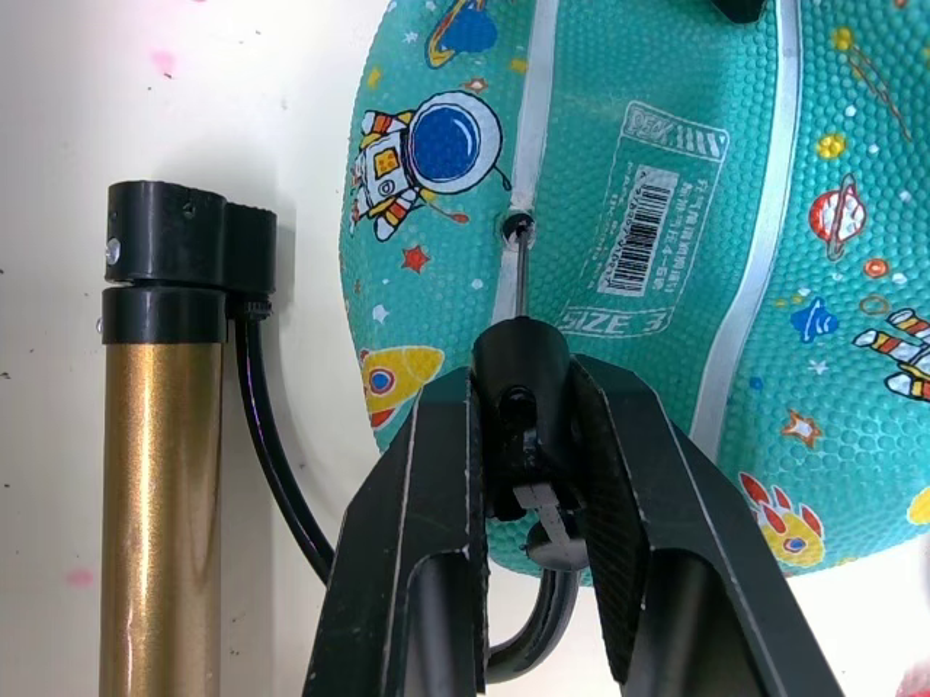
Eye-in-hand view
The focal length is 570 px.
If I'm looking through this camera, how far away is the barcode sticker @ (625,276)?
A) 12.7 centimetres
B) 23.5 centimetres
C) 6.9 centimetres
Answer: A) 12.7 centimetres
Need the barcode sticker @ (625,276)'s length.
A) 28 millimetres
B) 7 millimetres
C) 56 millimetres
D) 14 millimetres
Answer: A) 28 millimetres
